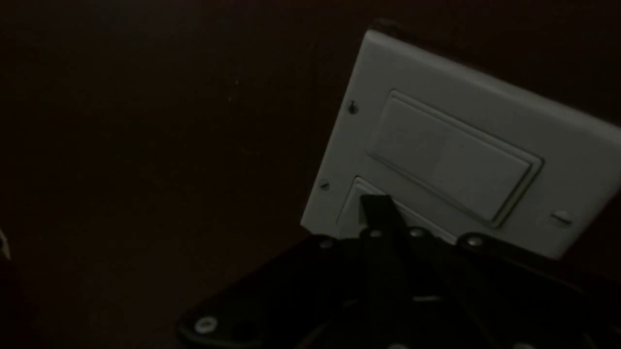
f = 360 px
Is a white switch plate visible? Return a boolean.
True
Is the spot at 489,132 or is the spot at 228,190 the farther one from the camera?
Probably the spot at 228,190.
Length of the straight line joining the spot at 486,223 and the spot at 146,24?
My estimate is 25.6 centimeters.
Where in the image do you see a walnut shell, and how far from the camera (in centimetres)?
This image doesn't seem to have a walnut shell in it.
